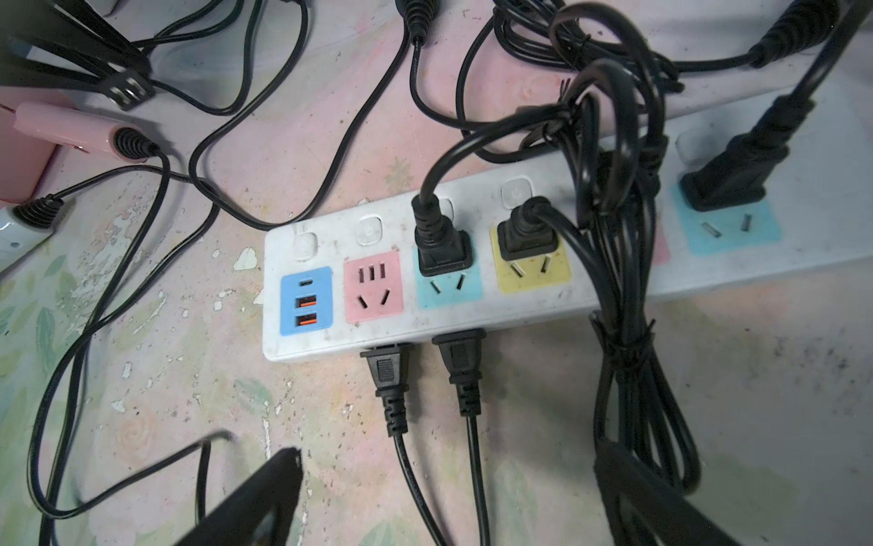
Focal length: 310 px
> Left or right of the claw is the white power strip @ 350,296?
left
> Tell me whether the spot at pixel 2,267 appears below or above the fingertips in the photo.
Above
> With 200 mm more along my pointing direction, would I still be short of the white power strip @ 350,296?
No
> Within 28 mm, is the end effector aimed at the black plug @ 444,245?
No
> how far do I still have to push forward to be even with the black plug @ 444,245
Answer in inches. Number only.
2.7
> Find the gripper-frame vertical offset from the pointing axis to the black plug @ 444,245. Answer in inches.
up 1.5
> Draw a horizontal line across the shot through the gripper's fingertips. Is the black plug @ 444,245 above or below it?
Above
